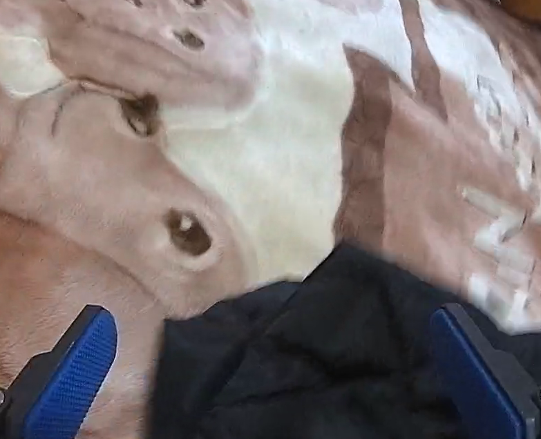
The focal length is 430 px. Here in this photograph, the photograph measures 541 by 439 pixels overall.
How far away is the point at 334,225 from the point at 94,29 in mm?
285

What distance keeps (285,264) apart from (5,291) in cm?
21.1

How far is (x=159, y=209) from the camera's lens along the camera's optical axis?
31.2 centimetres

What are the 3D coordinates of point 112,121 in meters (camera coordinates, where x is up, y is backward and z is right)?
(0.077, -0.318, -0.126)

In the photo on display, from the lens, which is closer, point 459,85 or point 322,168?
point 322,168

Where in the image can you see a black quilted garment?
[349,425]

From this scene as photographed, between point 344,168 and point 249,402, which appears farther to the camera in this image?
point 344,168

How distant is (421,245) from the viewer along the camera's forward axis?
428mm

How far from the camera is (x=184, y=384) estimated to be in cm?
25.1

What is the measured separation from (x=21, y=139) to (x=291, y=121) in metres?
0.25

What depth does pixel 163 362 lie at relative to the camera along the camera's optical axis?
0.853ft

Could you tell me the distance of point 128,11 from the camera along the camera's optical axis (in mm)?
369

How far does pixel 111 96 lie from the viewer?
32.5 centimetres

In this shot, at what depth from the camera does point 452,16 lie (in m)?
0.79

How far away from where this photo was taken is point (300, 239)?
363mm

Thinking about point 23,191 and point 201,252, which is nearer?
point 23,191

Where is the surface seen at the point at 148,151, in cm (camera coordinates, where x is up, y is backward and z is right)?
(5.2, -32.5, -9.5)
